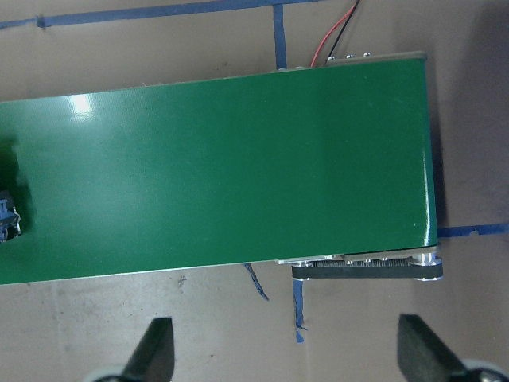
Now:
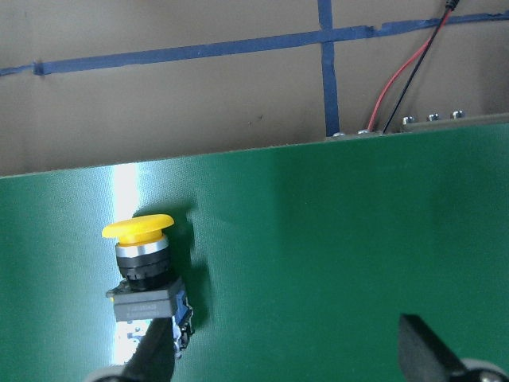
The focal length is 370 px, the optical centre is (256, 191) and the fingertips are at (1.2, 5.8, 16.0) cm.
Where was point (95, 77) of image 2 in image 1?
[88, 30]
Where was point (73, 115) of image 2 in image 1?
[70, 61]
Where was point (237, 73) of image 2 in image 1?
[206, 28]
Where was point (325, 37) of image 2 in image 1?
[276, 1]
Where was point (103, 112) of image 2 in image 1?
[96, 59]
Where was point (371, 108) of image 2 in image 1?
[311, 57]
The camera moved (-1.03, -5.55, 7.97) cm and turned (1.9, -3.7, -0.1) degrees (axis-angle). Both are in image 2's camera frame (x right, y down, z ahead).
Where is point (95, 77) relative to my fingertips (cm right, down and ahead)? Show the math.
Match in image 1: (88, 30)
Lens distortion: small
Corrected for the turn = (88, 30) rotated by (-1.9, 3.7, 0.1) degrees = (118, 48)
Parallax in y = 48 − 77 = -29 px
Pixels from centre = 48 − 191 = -143 px
Depth = (focal length × move down − pixels from centre × move ahead) / parallax = (370 × (-5.55) − (-143) × 7.97) / (-29) = (-2053.5 − (-1139.71)) / (-29) = -913.79 / (-29) = 31.5 cm
Right of the camera = (x − centre x) × depth / focal length = (95 − 256) × 31.5 / 370 = -13.7 cm
Down from the camera = (y − centre y) × depth / focal length = (77 − 191) × 31.5 / 370 = -9.7 cm
From the fingertips = (right, down, depth) − fingertips = (-13.7, -9.7, 31.5) − (1.2, 5.8, 16.0) = (-14.9, -15.5, 15.5) cm
Between the fingers? no
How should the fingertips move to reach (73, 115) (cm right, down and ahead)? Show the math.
Match in image 1: (70, 61)
Lens distortion: small
Corrected for the turn = (70, 61) rotated by (-1.9, 3.7, 0.1) degrees = (101, 78)
Parallax in y = 78 − 115 = -37 px
Pixels from centre = 78 − 191 = -113 px
Depth = (focal length × move down − pixels from centre × move ahead) / parallax = (370 × (-5.55) − (-113) × 7.97) / (-37) = (-2053.5 − (-900.61)) / (-37) = -1152.89 / (-37) = 31.2 cm
Right of the camera = (x − centre x) × depth / focal length = (73 − 256) × 31.2 / 370 = -15.4 cm
Down from the camera = (y − centre y) × depth / focal length = (115 − 191) × 31.2 / 370 = -6.4 cm
From the fingertips = (right, down, depth) − fingertips = (-15.4, -6.4, 31.2) − (1.2, 5.8, 16.0) = (-16.6, -12.2, 15.2) cm
Between the fingers? no
